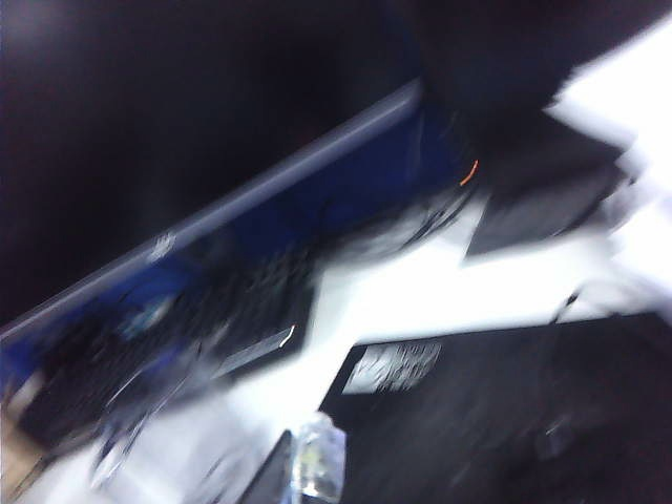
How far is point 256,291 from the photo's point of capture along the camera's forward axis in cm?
51.7

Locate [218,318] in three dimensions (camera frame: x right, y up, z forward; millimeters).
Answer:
(-134, -74, 520)

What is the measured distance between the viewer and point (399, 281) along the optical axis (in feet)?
1.598

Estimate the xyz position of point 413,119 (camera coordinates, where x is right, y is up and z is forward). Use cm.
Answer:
(8.4, 15.4, 56.2)

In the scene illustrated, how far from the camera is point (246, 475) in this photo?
1.208 feet

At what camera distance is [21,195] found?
1.602ft

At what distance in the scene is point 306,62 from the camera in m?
0.447

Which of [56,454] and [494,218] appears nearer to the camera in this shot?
[494,218]

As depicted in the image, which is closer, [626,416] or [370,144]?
[626,416]

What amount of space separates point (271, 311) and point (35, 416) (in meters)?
0.368

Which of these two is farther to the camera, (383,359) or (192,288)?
(192,288)

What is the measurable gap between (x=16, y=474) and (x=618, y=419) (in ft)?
1.973

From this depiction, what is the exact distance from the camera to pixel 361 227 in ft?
2.032

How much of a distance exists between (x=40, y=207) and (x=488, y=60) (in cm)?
45.5

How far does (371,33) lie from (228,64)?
13.5 centimetres

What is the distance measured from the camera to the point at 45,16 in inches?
16.64

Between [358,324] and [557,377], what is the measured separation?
0.203 meters

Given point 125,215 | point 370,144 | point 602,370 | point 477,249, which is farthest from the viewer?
point 370,144

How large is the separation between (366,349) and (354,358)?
14mm

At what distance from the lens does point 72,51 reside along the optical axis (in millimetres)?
436

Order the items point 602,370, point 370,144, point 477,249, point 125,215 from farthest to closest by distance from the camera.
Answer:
1. point 370,144
2. point 125,215
3. point 477,249
4. point 602,370

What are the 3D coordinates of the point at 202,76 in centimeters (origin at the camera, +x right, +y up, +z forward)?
(-13.1, 16.3, 44.8)

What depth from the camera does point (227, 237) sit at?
619 mm
